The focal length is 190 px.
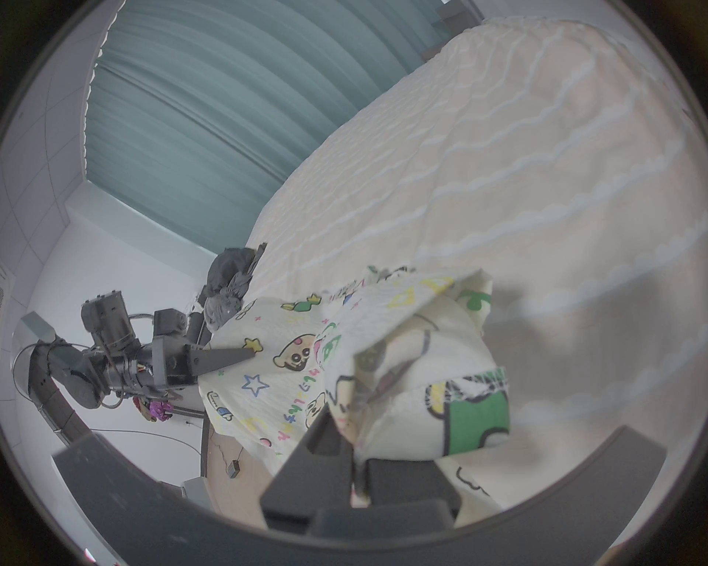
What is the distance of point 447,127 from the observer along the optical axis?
25.5cm

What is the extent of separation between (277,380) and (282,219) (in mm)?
736

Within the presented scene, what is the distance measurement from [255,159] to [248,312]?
1.656 metres

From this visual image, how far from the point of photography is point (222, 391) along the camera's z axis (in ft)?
0.479

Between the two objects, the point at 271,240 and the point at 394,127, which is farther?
the point at 271,240

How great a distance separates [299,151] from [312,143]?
0.127m

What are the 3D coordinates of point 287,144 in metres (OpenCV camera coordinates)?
(-0.505, -1.069, 1.224)

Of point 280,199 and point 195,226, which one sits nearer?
point 280,199

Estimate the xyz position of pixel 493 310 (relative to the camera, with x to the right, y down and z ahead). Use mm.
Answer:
(115, 22, 135)

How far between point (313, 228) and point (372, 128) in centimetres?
42.3

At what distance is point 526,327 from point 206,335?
257.8cm

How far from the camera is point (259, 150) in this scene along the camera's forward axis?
1.235m

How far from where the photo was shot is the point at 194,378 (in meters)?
0.147

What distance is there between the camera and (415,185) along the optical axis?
25.7 cm

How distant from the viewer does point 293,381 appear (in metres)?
0.159

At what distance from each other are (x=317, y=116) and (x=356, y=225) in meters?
1.328

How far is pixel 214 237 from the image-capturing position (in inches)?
77.44

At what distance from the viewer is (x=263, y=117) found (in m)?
1.023

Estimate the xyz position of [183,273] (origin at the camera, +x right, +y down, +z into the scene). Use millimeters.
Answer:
(-2070, -122, 1845)

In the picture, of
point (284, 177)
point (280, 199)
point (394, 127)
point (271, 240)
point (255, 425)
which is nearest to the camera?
point (255, 425)

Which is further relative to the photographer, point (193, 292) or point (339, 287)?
point (193, 292)

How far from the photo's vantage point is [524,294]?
118 millimetres

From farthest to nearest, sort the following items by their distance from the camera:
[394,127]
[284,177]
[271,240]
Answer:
[284,177] → [271,240] → [394,127]
